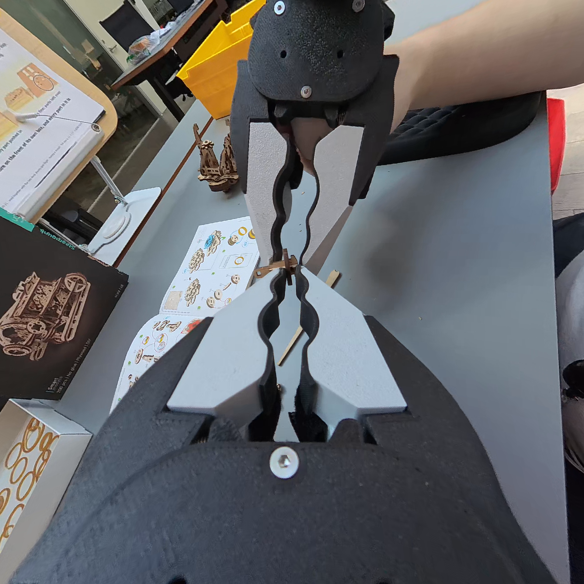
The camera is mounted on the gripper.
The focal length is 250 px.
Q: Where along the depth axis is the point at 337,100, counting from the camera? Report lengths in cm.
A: Approximately 13.0 cm.
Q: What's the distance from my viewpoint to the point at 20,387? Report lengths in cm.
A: Depth: 30.6 cm.
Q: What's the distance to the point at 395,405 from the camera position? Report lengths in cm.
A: Roughly 6.4 cm.
